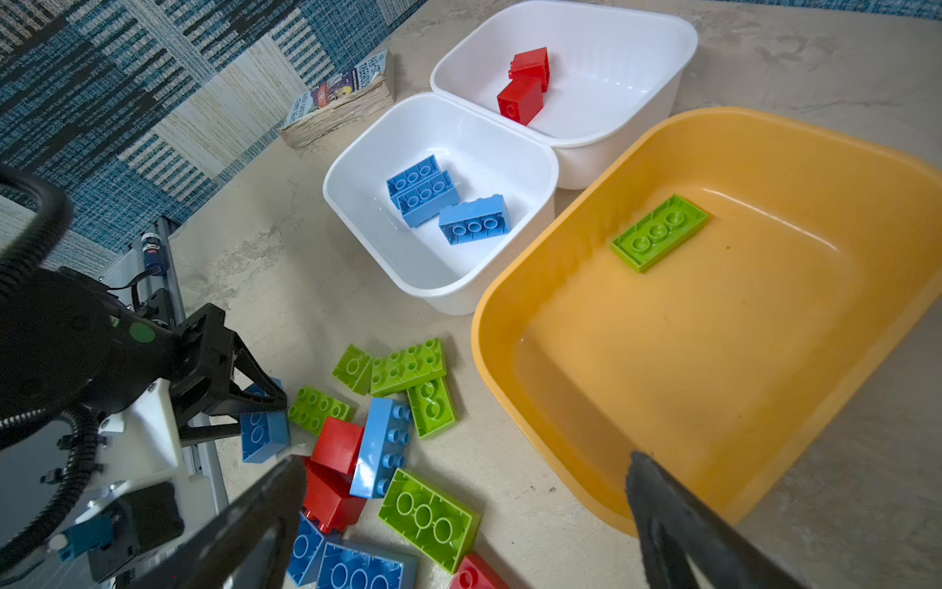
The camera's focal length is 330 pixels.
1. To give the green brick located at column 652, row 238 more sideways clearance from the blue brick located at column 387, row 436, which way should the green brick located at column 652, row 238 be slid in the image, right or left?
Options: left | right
right
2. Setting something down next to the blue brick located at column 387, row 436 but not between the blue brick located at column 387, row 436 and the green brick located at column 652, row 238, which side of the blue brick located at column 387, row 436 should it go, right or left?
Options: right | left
left
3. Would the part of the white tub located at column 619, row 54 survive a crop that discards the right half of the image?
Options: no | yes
no
